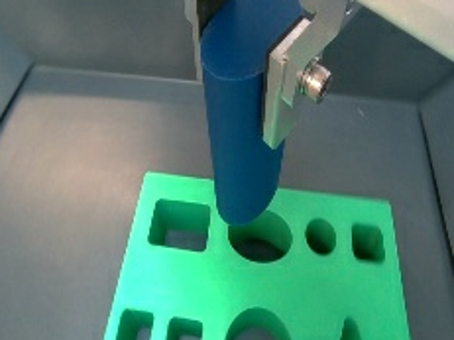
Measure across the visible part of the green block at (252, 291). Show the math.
Real span ≈ 23.3 cm
Endpoints: (116, 291), (401, 291)
Apparent span = 401 - 116 = 285 px
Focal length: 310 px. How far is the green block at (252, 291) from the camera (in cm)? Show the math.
Depth = focal length * real span / apparent span = 310 * 23.3 / 285 = 25.3 cm
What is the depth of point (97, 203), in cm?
34.6
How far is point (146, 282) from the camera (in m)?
0.26
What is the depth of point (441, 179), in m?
0.34
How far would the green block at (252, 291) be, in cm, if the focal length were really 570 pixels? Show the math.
Depth = focal length * real span / apparent span = 570 * 23.3 / 285 = 46.6 cm
